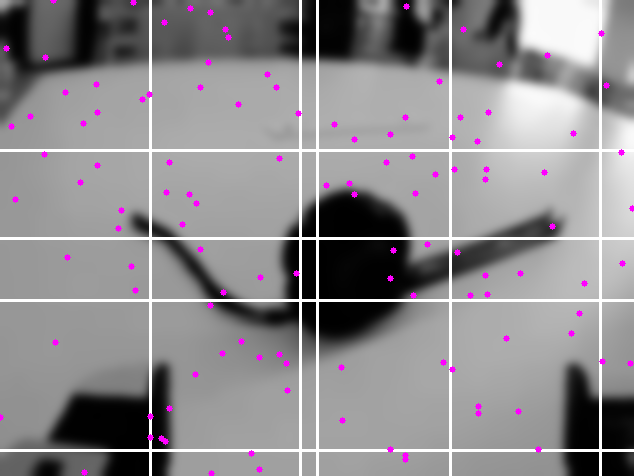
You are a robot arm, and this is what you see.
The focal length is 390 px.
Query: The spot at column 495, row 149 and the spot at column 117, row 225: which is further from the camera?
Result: The spot at column 495, row 149 is further away.
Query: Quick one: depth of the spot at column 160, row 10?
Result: Around 36.1 inches.
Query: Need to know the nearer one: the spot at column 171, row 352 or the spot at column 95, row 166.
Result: The spot at column 171, row 352.
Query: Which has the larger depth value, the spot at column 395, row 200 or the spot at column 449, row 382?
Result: The spot at column 395, row 200 is further away.
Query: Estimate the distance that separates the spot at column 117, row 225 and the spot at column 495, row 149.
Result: My estimate is 23.2 inches.
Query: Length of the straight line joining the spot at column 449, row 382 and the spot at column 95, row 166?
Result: ~17.1 inches
